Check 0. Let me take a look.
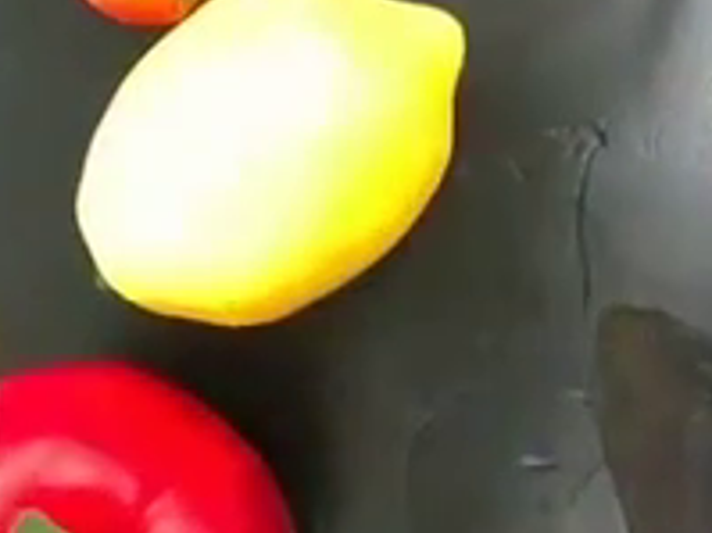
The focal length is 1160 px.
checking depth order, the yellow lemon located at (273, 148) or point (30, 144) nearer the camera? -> Looking at the yellow lemon located at (273, 148) and point (30, 144), the camera sits closer to the yellow lemon located at (273, 148).
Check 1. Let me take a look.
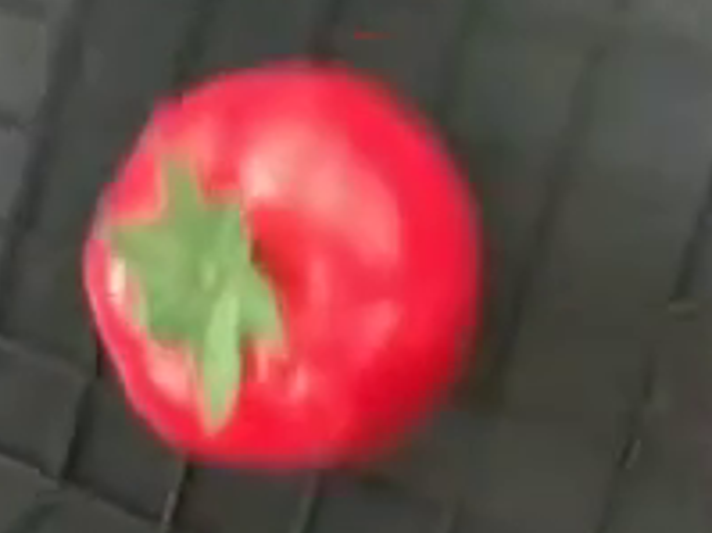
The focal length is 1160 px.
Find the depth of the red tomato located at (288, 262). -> The red tomato located at (288, 262) sits 18.2 cm from the camera.
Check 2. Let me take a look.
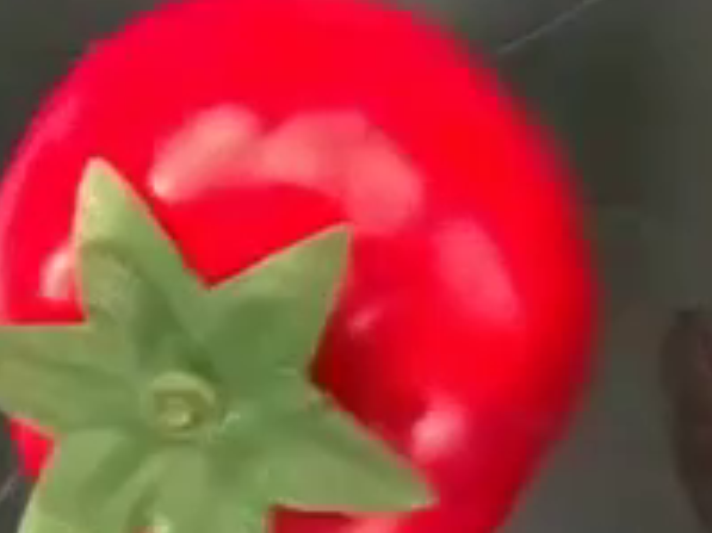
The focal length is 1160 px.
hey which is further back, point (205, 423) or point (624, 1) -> Of point (205, 423) and point (624, 1), the one with the larger depth is point (624, 1).
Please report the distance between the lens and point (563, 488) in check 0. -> The image puts point (563, 488) in check 0 at a depth of 22.0 cm.
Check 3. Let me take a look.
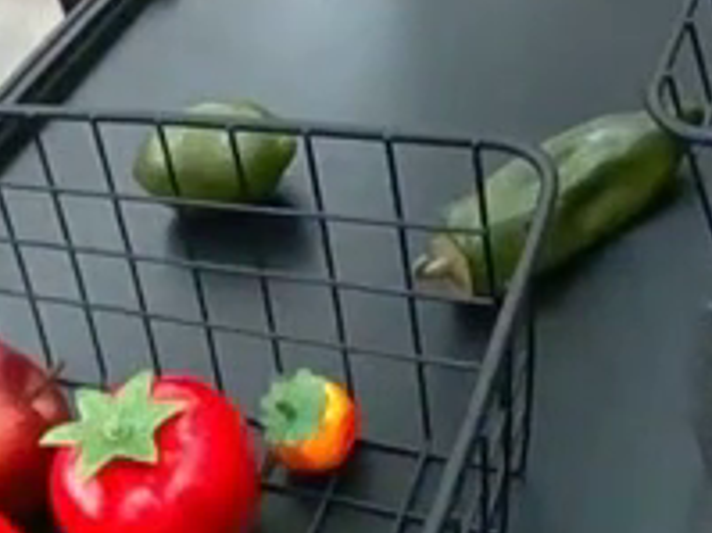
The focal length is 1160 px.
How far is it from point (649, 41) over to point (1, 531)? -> The 3D distance between point (649, 41) and point (1, 531) comes to 37.7 cm.
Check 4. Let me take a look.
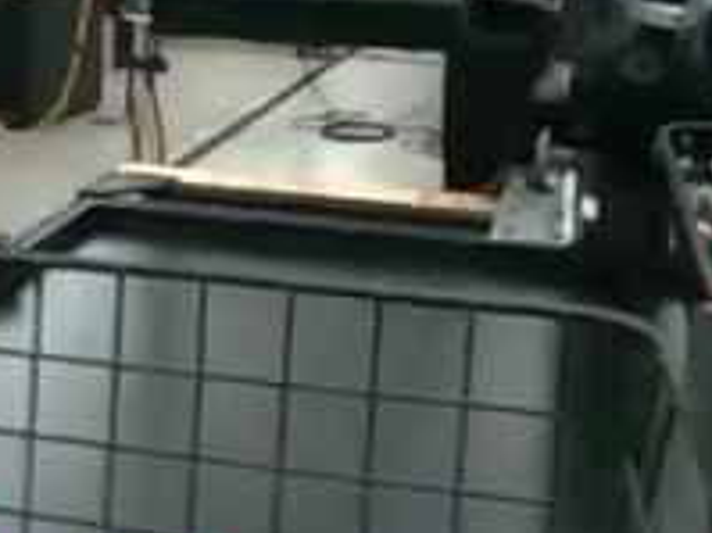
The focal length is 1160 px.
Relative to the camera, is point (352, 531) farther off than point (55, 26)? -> No
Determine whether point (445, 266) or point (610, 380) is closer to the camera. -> Comparing how far point (445, 266) and point (610, 380) are from the camera, the nearer is point (610, 380).
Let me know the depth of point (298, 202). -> Point (298, 202) sits 86.5 cm from the camera.
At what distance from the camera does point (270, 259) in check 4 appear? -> The image puts point (270, 259) in check 4 at a depth of 76.2 cm.
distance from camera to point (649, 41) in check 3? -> Point (649, 41) in check 3 appears at a camera distance of 57.3 cm.
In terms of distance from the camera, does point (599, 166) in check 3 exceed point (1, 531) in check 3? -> Yes
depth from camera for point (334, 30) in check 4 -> Relative to the camera, point (334, 30) in check 4 sits at a depth of 112.7 cm.
